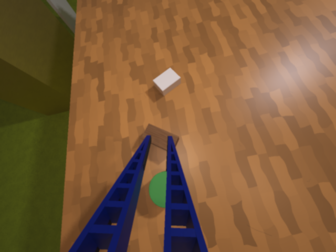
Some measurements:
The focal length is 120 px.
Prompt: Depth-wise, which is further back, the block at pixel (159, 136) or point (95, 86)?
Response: point (95, 86)

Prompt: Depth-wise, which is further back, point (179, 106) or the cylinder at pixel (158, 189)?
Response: point (179, 106)

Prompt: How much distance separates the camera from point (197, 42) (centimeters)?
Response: 24.3 centimeters

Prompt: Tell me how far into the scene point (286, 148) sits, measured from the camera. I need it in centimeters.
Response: 16.9 centimeters

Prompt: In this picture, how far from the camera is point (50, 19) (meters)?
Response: 1.018 meters

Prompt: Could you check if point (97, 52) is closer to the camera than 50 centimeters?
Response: yep

